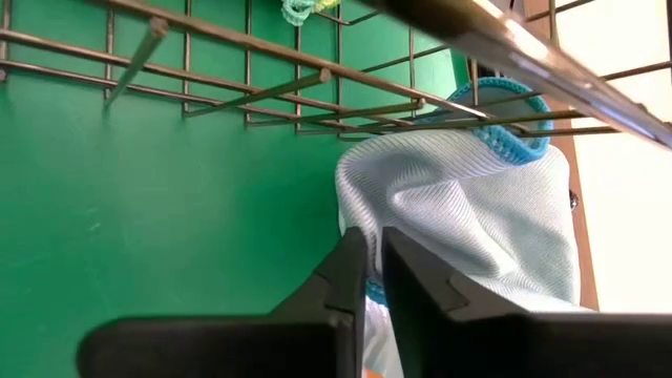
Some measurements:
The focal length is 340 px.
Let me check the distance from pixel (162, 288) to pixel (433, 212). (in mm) 96
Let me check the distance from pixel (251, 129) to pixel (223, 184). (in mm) 26
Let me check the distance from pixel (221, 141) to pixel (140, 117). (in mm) 28
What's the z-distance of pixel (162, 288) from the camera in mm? 116
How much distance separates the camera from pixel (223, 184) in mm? 131
